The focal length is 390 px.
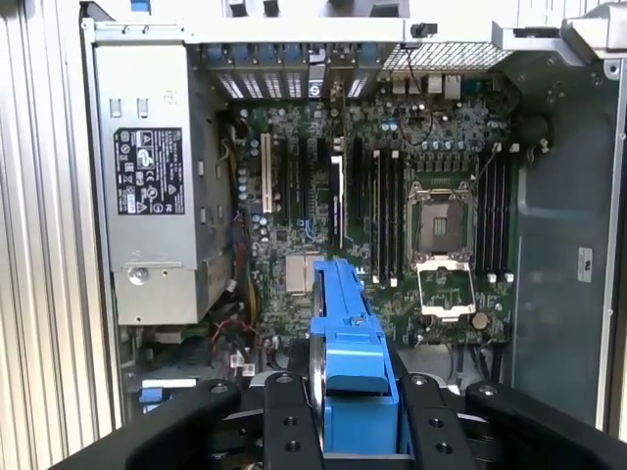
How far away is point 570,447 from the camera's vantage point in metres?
0.087

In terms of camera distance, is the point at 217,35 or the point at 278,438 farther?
the point at 217,35

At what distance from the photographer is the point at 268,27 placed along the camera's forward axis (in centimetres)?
27.2

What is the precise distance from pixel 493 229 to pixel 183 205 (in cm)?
34.1

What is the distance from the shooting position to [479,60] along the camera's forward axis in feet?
1.169

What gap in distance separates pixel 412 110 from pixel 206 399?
392 millimetres

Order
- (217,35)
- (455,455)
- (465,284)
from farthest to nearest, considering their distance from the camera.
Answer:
(465,284)
(217,35)
(455,455)

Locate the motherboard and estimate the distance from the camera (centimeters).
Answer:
(393, 196), 43.2 centimeters

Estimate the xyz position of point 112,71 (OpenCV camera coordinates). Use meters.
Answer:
(-0.145, -0.120, 0.275)

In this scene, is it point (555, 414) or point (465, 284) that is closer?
point (555, 414)

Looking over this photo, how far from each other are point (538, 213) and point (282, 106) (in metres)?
0.300

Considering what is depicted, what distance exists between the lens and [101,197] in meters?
0.283

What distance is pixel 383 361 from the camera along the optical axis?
0.111 metres

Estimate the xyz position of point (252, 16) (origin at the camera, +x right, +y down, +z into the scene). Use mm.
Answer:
(-69, -249, 427)

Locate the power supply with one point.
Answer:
(152,187)

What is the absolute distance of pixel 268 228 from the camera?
0.437m

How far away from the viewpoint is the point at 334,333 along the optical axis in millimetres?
128

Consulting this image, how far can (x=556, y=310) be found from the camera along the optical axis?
0.382 metres

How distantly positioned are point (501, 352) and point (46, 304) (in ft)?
1.816
